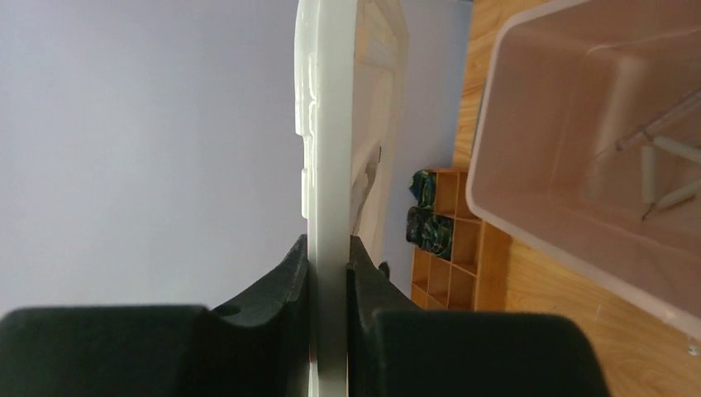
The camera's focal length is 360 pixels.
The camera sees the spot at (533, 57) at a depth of 15.3 in.
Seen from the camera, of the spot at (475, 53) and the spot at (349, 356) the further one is the spot at (475, 53).
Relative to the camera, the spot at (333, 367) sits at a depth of 4.2 in.
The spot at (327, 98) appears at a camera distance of 3.6 in.
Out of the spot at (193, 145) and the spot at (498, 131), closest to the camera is the spot at (498, 131).
